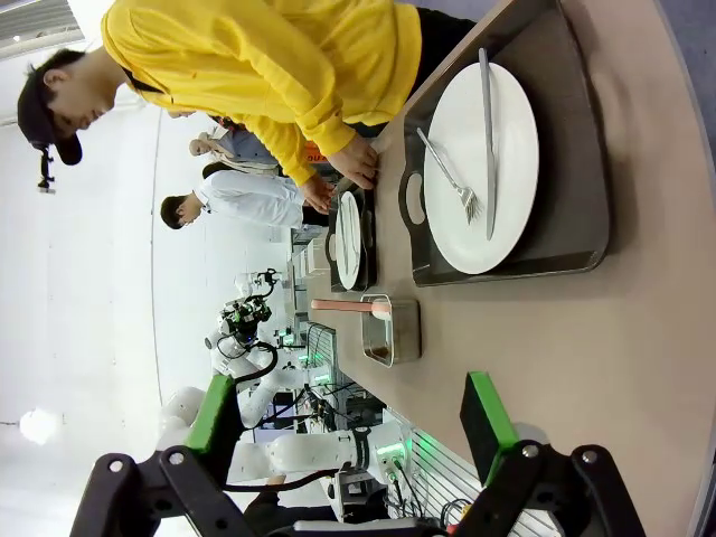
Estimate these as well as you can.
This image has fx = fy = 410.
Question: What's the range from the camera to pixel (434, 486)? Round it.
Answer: Approx. 95 cm.

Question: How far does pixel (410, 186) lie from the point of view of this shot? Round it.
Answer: Approx. 72 cm.

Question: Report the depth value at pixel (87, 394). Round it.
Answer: Approx. 366 cm.

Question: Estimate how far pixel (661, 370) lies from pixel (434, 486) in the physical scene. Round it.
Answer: Approx. 85 cm.

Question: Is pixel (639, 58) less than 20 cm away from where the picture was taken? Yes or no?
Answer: No.

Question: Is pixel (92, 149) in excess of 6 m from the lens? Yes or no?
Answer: No.

